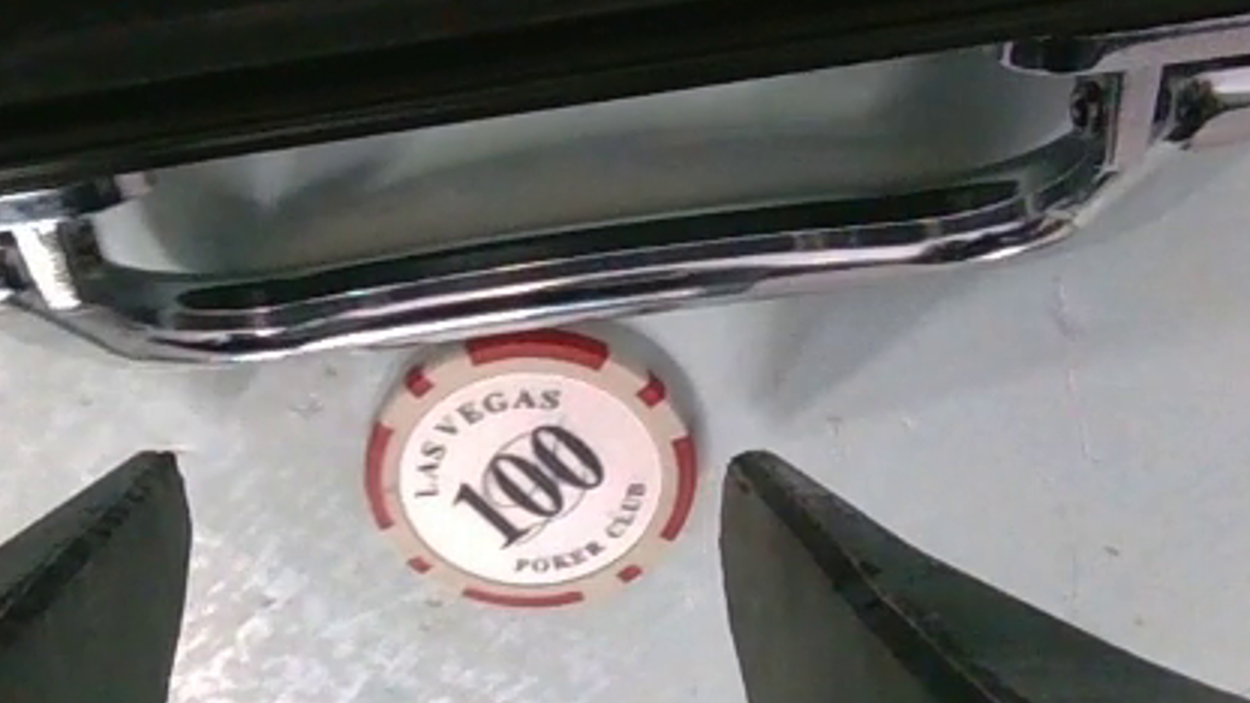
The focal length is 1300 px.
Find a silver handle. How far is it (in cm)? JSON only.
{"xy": [1179, 88], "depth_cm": 10.0}
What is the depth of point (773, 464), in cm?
13.6
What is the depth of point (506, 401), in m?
0.154
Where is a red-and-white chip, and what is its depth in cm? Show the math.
Position in the image: (533, 455)
Edge pixels: (365, 468), (695, 468)
Size in the image = 695 - 365 = 330 px
True size ~ 4.1 cm
Depth = focal length * true size / size in the image = 1300 * 4.1 / 330 = 16.2 cm
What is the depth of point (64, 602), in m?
0.104
